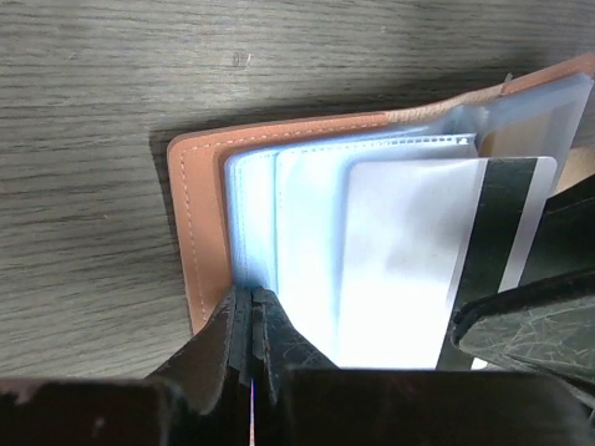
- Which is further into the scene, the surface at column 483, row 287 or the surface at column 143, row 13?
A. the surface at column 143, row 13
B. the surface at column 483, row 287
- B. the surface at column 483, row 287
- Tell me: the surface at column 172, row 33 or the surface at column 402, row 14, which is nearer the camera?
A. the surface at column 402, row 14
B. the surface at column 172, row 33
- B. the surface at column 172, row 33
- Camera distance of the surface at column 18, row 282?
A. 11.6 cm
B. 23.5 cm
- A. 11.6 cm
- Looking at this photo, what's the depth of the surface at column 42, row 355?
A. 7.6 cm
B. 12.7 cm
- B. 12.7 cm
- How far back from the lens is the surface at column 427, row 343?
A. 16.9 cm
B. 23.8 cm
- A. 16.9 cm
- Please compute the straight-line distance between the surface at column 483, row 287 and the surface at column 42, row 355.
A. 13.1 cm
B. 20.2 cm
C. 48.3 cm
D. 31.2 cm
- A. 13.1 cm
